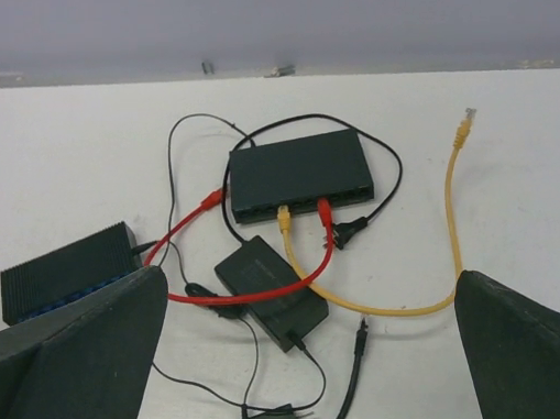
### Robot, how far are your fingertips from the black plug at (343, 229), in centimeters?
Something like 35.8 cm.

